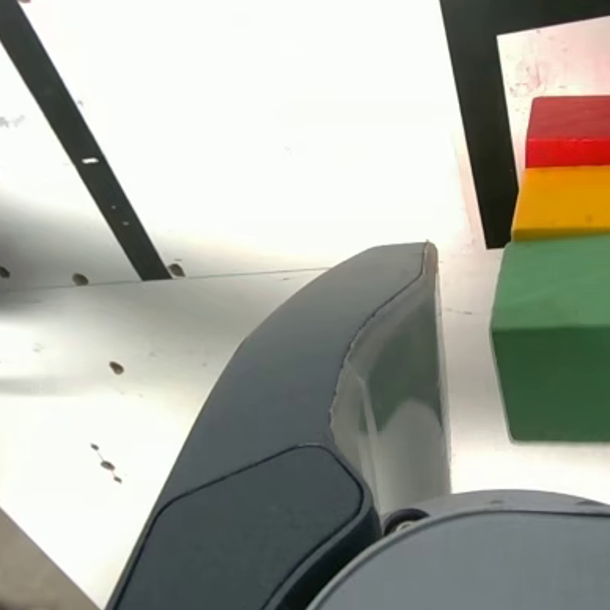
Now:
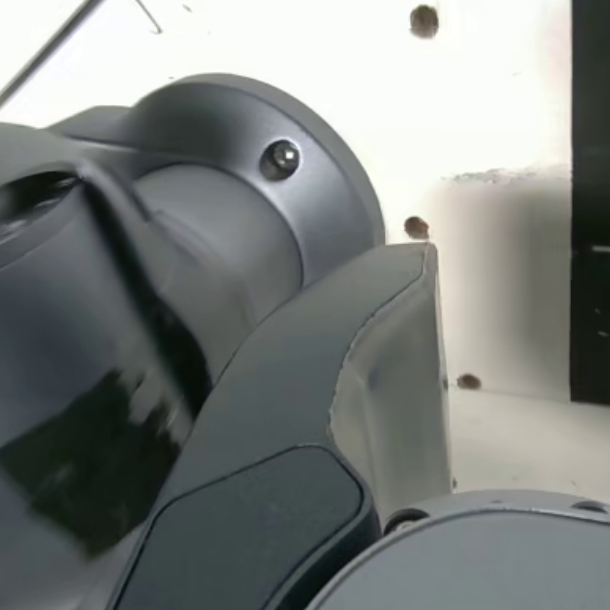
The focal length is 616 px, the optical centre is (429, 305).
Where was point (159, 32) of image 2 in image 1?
out of view
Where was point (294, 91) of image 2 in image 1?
out of view
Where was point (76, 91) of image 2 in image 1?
out of view
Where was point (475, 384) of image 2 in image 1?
[84, 280]
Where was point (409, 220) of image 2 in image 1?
out of view
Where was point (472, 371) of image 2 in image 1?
[77, 270]
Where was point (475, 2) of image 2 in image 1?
out of view
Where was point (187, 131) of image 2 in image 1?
out of view
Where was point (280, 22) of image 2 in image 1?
out of view
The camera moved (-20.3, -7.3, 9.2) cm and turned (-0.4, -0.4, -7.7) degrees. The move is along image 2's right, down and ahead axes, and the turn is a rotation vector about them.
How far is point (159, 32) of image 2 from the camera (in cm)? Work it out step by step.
Match in image 1: out of view, so can't triangulate
Depth by eye ≈ 19.6 cm
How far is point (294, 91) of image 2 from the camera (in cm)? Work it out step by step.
Match in image 1: out of view, so can't triangulate
Depth by eye ≈ 19.5 cm
